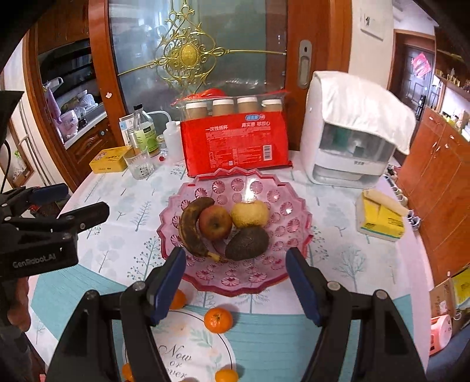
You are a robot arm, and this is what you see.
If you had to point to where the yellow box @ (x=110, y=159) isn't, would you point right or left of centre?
right
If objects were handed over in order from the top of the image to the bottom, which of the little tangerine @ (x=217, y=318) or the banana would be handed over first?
the banana
